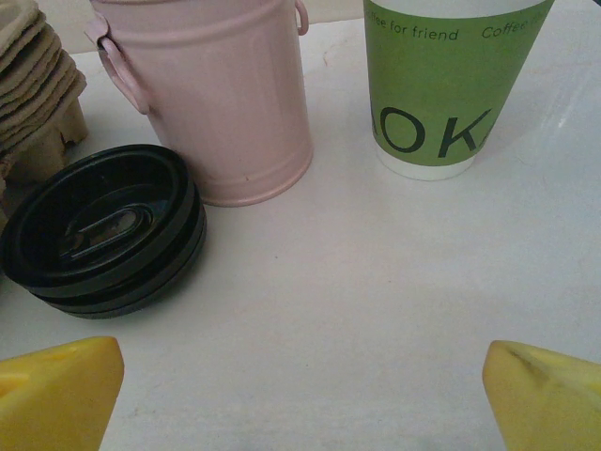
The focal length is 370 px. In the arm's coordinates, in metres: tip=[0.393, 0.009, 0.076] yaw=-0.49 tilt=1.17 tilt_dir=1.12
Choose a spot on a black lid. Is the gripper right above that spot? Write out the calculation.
Black lid: at (111, 227)
Going straight down, the gripper lands at: (320, 417)
Error right in the picture ≈ -0.102 m
Error up in the picture ≈ 0.084 m
Picture right, in the arm's axes = (cos(yaw), sin(yaw)) = (cos(-0.49), sin(-0.49)) = (0.882, -0.471)
Picture up, in the arm's axes = (-sin(yaw), cos(yaw)) = (0.471, 0.882)
Move = error right * picture right + error up * picture up = -0.102 * (0.882, -0.471) + 0.084 * (0.471, 0.882) = (-0.050, 0.122) m
Target = tip + move = (0.393, 0.009) + (-0.050, 0.122) = (0.343, 0.131) m
Length of the move = sqrt((-0.050)^2 + 0.122^2) = 0.132 m
Lined up (within 0.02 m)? 0.132 >= 0.02, so no
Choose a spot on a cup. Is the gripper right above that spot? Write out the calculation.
Cup: at (445, 60)
Going straight down, the gripper lands at: (320, 417)
Error right in the picture ≈ 0.061 m
Error up in the picture ≈ 0.117 m
Picture right, in the arm's axes = (cos(yaw), sin(yaw)) = (cos(-0.49), sin(-0.49)) = (0.882, -0.471)
Picture up, in the arm's axes = (-sin(yaw), cos(yaw)) = (0.471, 0.882)
Move = error right * picture right + error up * picture up = 0.061 * (0.882, -0.471) + 0.117 * (0.471, 0.882) = (0.109, 0.074) m
Target = tip + move = (0.393, 0.009) + (0.109, 0.074) = (0.502, 0.083) m
Length of the move = sqrt(0.109^2 + 0.074^2) = 0.132 m
Lined up (within 0.02 m)? 0.132 >= 0.02, so no
